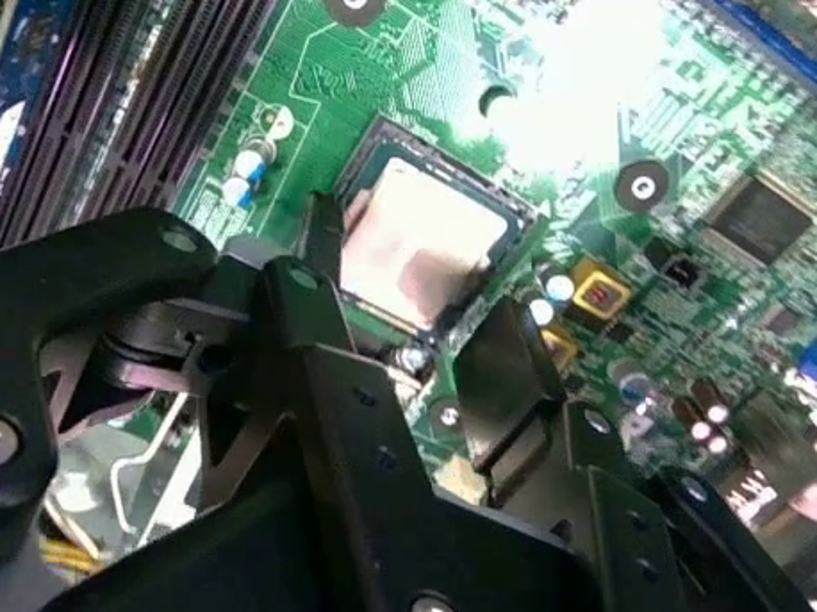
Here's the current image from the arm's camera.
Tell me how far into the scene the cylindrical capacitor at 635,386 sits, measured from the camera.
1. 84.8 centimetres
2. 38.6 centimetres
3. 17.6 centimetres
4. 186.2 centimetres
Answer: 3. 17.6 centimetres
